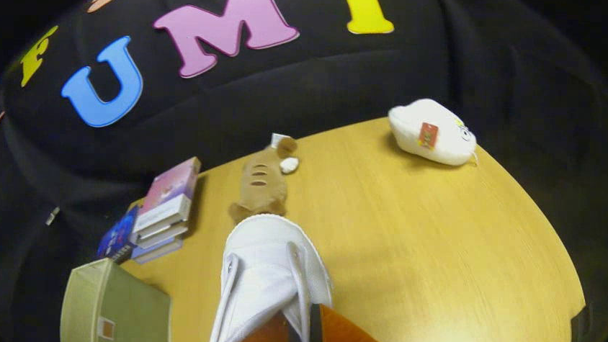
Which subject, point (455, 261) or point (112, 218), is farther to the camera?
point (112, 218)

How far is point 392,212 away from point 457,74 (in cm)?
73.8

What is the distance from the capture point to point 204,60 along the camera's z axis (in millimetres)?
569

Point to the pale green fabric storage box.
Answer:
[117,324]

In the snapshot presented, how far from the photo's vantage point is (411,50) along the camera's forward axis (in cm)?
62.8

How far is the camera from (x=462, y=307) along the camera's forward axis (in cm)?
20.9

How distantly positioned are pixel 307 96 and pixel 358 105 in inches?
6.47

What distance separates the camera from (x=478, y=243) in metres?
0.275

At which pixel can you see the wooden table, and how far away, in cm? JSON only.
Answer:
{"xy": [432, 249], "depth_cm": 29.9}

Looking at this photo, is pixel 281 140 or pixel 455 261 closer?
pixel 455 261

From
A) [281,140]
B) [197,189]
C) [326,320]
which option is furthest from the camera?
[197,189]

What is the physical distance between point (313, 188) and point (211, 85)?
462 millimetres

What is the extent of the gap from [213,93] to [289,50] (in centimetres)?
26.0

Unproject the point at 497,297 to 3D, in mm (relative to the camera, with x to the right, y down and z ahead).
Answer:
(271, 180, 195)

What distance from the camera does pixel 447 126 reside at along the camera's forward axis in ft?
1.241

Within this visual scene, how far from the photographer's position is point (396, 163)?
0.485 m

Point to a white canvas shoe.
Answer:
(265, 276)

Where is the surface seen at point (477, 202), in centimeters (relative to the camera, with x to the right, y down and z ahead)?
(30.5, 4.7, 33.3)

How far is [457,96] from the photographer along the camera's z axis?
75.0cm

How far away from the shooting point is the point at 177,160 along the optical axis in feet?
2.445
